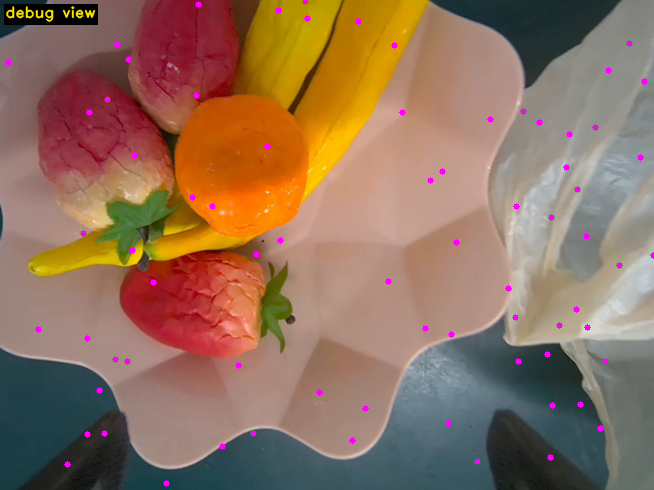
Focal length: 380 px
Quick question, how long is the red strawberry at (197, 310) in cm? 8.5
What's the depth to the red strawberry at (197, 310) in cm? 18.1
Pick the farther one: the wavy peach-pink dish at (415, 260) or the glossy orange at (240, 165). wavy peach-pink dish
